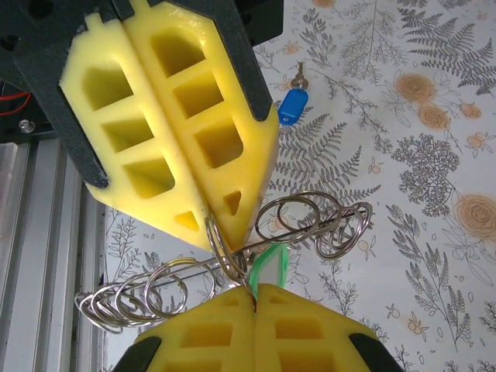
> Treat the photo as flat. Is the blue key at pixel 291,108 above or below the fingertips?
above
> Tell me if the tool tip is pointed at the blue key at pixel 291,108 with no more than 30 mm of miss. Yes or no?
no
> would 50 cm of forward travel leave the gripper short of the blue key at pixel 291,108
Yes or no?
no
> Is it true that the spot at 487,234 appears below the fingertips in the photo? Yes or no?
no
